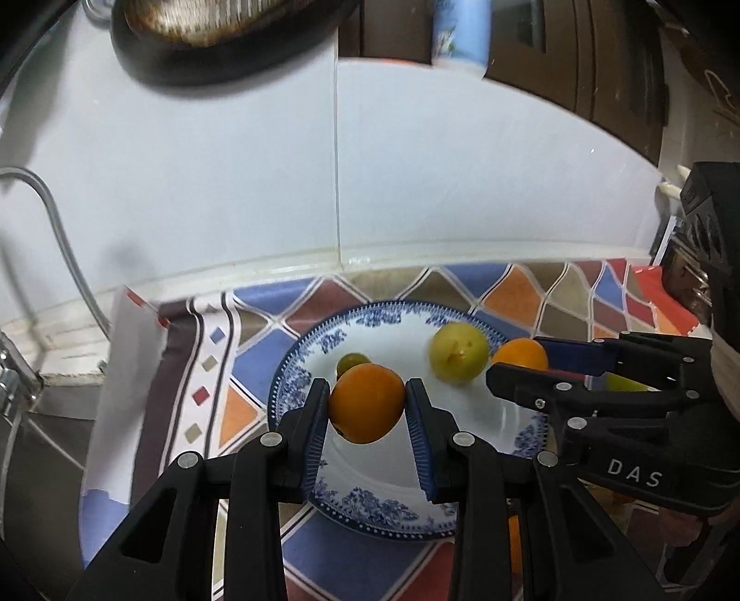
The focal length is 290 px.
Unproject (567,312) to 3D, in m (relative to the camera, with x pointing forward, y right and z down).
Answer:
(0.301, 0.259, -0.002)

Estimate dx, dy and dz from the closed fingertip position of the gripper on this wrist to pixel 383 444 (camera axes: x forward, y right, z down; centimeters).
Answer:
(5.1, 1.2, 5.5)

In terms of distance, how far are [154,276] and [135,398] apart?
0.434ft

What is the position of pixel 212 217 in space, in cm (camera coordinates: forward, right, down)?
(22.5, -14.2, -8.9)

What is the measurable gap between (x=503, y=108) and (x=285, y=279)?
0.929 feet

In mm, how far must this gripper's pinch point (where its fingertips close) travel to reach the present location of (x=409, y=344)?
129

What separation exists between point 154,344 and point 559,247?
1.683 feet

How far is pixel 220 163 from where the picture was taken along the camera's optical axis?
7.73 inches

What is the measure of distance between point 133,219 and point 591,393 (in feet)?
1.168

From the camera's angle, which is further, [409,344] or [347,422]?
[409,344]

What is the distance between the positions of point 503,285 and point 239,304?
0.929 feet

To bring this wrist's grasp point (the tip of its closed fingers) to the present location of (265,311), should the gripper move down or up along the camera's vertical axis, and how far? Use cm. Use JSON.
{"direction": "up", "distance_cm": 3.7}

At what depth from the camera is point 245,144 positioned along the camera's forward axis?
192 mm

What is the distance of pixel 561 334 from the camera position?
0.269m

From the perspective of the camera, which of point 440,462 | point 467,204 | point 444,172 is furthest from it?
point 467,204

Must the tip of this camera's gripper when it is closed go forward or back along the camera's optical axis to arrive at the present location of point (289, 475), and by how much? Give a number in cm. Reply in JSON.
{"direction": "back", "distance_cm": 6.3}

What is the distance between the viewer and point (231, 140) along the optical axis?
7.33 inches

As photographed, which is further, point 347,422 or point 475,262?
point 475,262

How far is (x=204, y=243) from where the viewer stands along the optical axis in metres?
0.238

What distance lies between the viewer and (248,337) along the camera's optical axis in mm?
264

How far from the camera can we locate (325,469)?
0.160 meters

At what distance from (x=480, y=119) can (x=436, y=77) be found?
61mm

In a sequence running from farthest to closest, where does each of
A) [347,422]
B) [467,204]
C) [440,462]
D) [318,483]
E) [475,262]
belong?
[475,262] > [467,204] > [318,483] > [347,422] > [440,462]

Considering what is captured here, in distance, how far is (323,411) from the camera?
0.104 metres

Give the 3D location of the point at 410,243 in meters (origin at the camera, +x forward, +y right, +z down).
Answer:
(0.291, 0.046, -0.075)

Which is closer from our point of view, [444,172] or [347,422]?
[347,422]

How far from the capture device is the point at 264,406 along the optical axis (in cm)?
20.6
